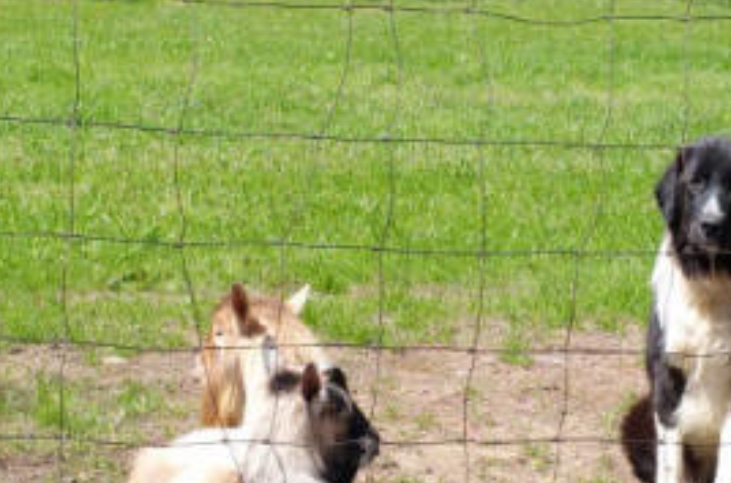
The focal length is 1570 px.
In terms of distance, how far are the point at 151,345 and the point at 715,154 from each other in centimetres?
298

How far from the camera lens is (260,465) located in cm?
516

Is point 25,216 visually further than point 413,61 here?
No

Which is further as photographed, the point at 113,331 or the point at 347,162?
the point at 347,162

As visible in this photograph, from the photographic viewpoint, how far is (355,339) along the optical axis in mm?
7607

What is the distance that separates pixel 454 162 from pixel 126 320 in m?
4.07

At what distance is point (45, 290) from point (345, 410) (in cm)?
331

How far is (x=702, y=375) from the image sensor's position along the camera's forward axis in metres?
6.01

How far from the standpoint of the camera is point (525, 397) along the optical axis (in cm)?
720

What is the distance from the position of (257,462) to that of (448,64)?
36.6 ft

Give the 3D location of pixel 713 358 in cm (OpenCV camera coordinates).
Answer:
(131, 44, 596)

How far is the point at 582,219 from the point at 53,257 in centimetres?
330

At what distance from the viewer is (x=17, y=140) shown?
11441mm

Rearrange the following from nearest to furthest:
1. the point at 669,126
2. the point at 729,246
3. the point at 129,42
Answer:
the point at 729,246, the point at 669,126, the point at 129,42

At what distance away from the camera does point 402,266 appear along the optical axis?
8.90 meters

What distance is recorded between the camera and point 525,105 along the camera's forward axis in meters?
14.1

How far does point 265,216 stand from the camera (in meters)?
9.52

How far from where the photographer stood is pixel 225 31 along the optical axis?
1797 centimetres

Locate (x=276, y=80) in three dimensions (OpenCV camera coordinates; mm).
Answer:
(-819, -1483, 14463)

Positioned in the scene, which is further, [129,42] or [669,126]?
[129,42]

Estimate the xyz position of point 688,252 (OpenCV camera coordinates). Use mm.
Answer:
(1202, 41, 5888)

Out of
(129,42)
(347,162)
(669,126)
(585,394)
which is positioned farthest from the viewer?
(129,42)

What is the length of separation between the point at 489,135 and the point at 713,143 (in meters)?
6.49
